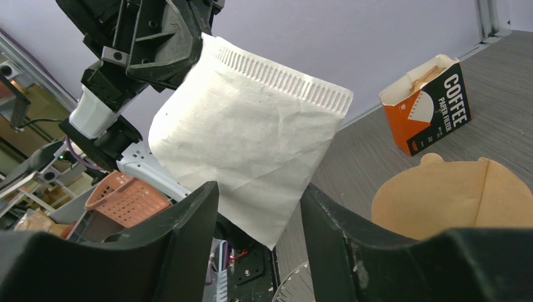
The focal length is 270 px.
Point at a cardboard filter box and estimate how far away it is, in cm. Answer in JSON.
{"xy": [424, 102], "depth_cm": 47.4}
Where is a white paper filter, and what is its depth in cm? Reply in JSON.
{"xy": [247, 123], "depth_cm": 13.4}
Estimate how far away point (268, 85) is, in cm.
12.7
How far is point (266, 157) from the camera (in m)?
0.14
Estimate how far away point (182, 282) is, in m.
0.08
